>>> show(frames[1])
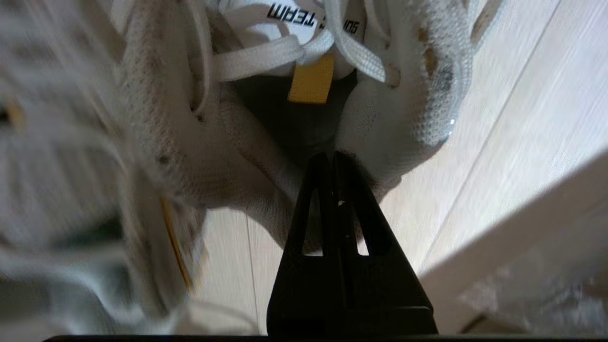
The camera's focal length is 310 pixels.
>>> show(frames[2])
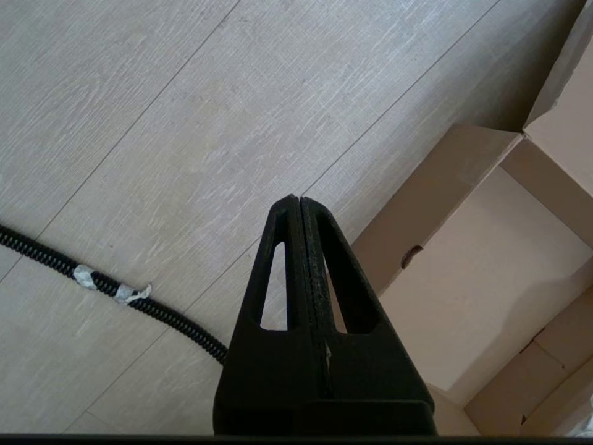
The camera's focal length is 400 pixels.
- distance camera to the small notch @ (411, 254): 16.2 inches
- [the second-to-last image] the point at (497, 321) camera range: 18.1 inches
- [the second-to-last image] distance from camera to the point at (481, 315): 17.7 inches
